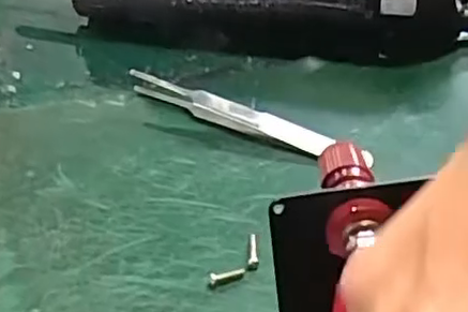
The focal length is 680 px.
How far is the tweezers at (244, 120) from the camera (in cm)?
31.1
